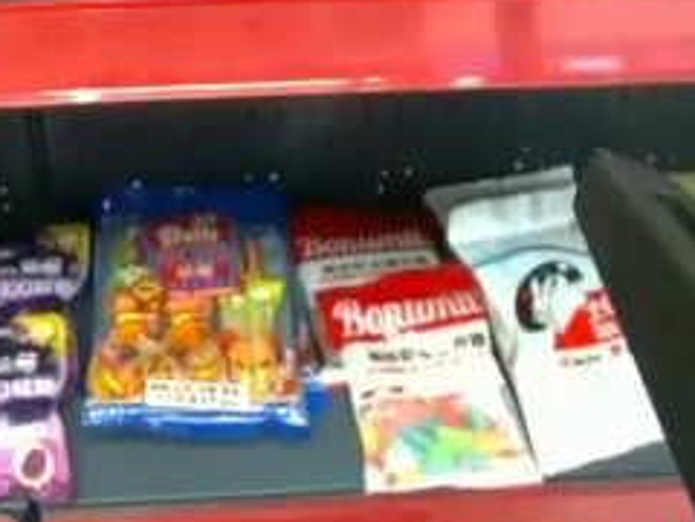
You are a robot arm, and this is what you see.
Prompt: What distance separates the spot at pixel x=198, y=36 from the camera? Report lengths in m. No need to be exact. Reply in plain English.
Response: The spot at pixel x=198, y=36 has a depth from the camera of 0.35 m.

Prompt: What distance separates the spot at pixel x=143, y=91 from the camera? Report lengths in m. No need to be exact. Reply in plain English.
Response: The spot at pixel x=143, y=91 has a depth from the camera of 0.36 m.

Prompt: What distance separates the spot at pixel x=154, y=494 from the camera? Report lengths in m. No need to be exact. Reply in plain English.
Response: The spot at pixel x=154, y=494 has a depth from the camera of 0.63 m.

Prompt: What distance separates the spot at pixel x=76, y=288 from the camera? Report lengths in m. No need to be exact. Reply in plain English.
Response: The spot at pixel x=76, y=288 has a depth from the camera of 0.71 m.

